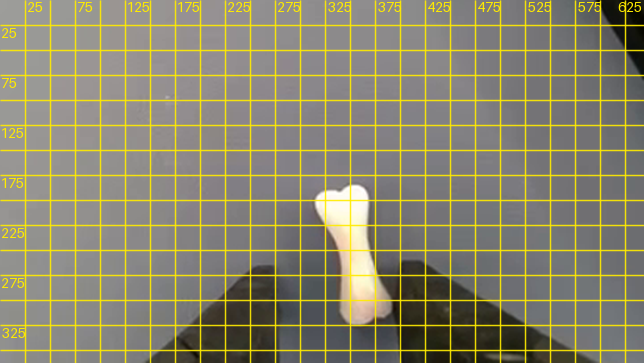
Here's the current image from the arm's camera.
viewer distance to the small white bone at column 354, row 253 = 10.5 cm.
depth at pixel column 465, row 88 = 10.7 cm.
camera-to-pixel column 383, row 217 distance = 10.6 cm.
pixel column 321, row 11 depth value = 10.5 cm.
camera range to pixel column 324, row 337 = 10.6 cm.
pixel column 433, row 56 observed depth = 10.7 cm.
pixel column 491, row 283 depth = 10.8 cm.
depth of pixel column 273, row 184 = 10.5 cm.
